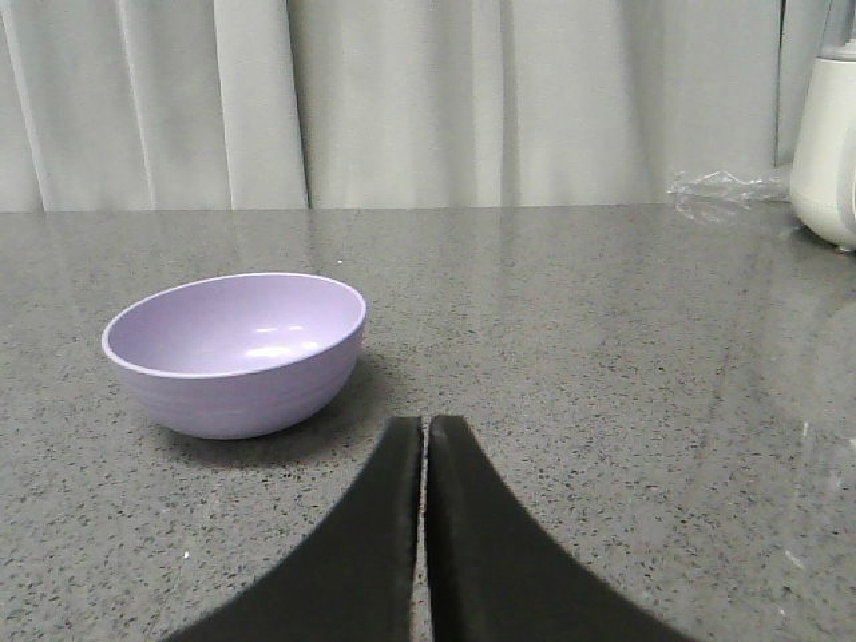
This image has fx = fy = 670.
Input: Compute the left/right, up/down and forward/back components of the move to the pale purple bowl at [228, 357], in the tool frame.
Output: left by 11.4 centimetres / down by 10.2 centimetres / forward by 25.7 centimetres
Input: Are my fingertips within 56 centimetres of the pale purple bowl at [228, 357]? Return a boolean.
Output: true
